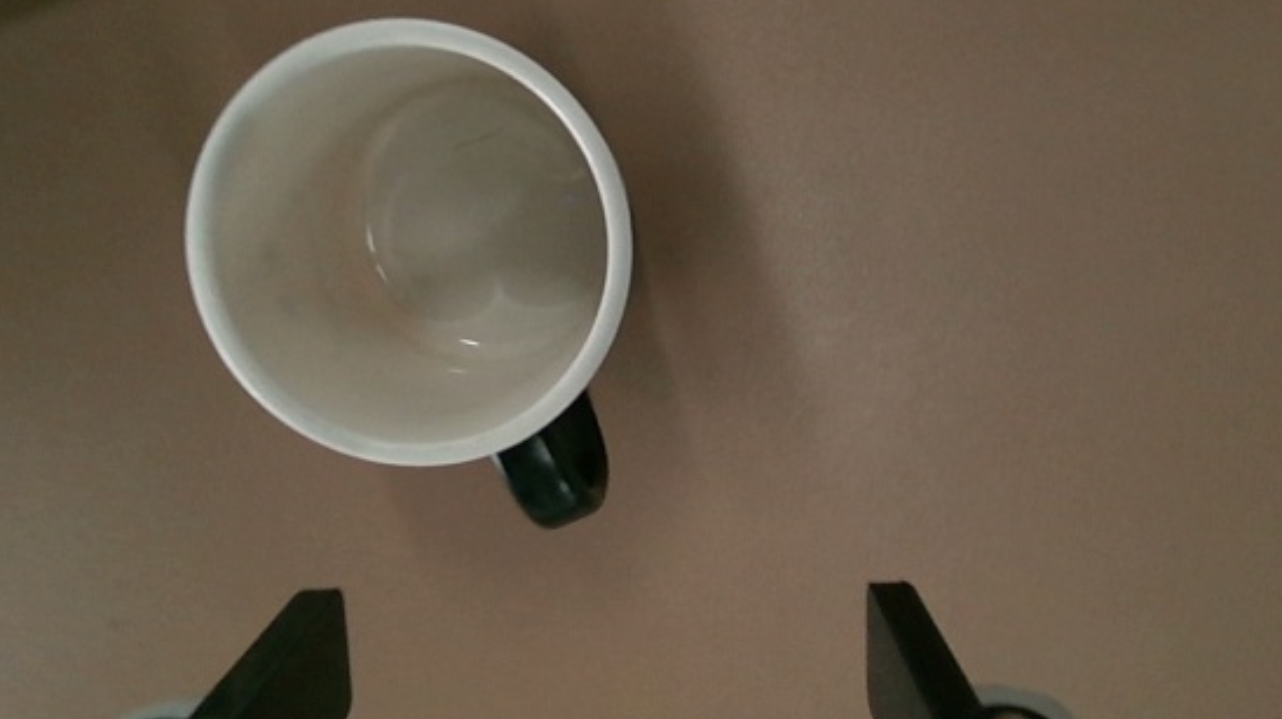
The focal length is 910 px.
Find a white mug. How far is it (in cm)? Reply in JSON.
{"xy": [408, 240], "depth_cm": 27.7}
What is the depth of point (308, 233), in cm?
24.5
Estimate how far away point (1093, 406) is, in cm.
28.0
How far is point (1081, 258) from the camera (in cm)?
27.5
